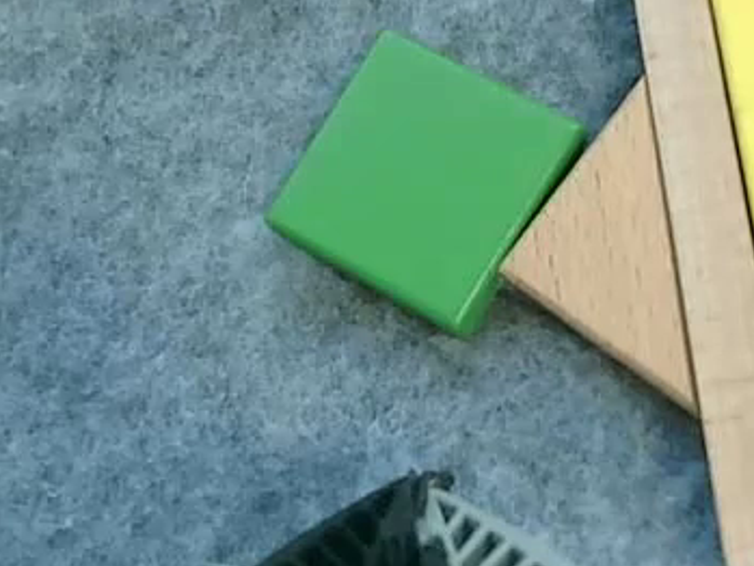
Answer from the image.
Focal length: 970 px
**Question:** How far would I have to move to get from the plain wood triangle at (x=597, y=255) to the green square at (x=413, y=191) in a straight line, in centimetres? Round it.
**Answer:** About 3 centimetres

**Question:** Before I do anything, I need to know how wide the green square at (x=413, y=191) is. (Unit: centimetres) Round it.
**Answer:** About 4 centimetres

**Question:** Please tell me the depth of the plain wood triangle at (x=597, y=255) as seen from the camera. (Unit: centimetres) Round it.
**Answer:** About 14 centimetres

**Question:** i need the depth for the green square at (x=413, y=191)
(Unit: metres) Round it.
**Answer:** About 0.15 metres

